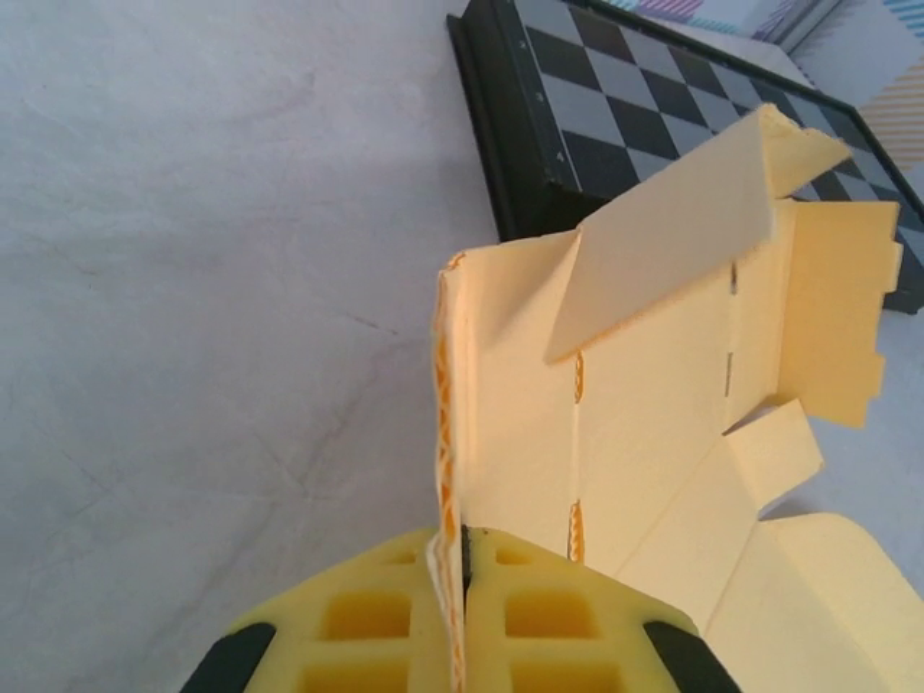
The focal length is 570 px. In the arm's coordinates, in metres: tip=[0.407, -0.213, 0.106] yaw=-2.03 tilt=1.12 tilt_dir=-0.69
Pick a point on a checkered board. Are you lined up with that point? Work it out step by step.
Checkered board: at (633, 100)
Spot straight below the gripper: (329, 637)
Error right in the picture ≈ 0.122 m
Error up in the picture ≈ 0.262 m
Picture right, in the arm's axes = (cos(yaw), sin(yaw)) = (cos(-2.03), sin(-2.03)) = (-0.443, -0.896)
Picture up, in the arm's axes = (-sin(yaw), cos(yaw)) = (0.896, -0.443)
Move = error right × picture right + error up × picture up = 0.122 × (-0.443, -0.896) + 0.262 × (0.896, -0.443) = (0.181, -0.225) m
Target = tip + move = (0.407, -0.213) + (0.181, -0.225) = (0.588, -0.438) m
Length of the move = √(0.181² + (-0.225)²) = 0.289 m
Lined up (within 0.02 m)? 0.289 ≥ 0.02, so no
